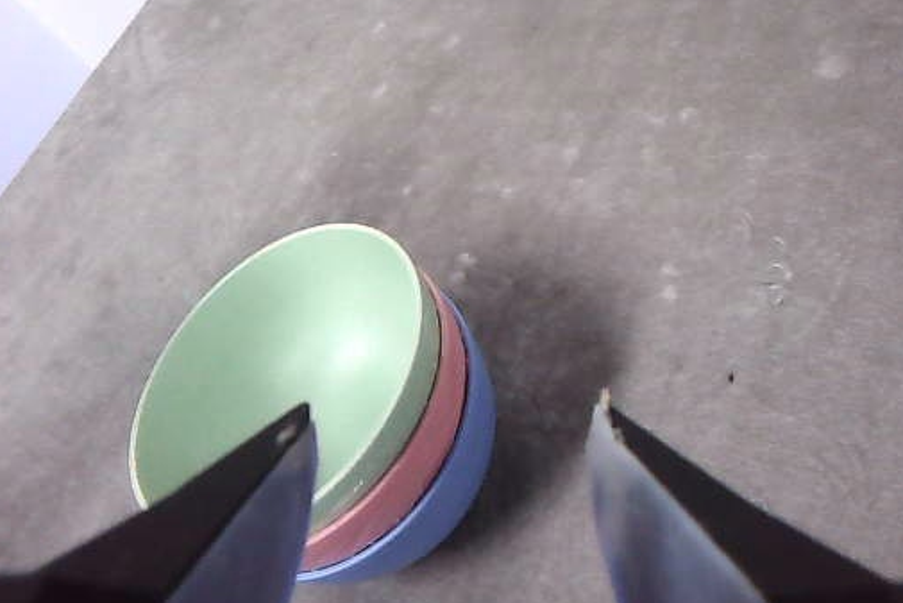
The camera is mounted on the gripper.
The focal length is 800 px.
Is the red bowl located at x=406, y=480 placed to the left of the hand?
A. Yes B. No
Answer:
A. Yes
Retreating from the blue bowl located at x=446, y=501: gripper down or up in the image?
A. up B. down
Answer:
A. up
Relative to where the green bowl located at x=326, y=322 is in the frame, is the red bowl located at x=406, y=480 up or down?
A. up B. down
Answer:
B. down
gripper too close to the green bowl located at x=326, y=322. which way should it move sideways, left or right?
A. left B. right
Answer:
B. right
